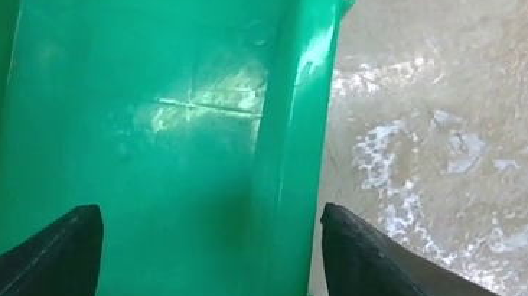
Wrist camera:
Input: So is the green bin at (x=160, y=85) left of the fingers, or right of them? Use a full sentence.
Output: With respect to the fingers, the green bin at (x=160, y=85) is located on the left.
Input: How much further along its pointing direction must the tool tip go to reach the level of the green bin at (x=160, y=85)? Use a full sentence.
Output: Ignoring sideways offset, the green bin at (x=160, y=85) is ahead of the fingertips along the tool axis by 0.072m.
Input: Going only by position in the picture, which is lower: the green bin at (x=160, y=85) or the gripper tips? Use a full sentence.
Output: The gripper tips are lower in the picture.
